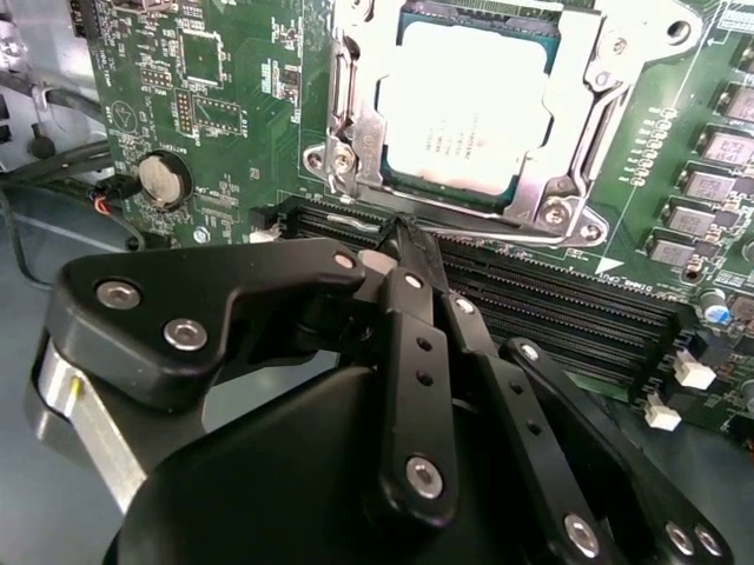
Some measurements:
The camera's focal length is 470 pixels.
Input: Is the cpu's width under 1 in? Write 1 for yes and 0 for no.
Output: 0
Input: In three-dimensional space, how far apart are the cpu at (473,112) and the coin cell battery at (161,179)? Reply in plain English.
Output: About 5 in apart.
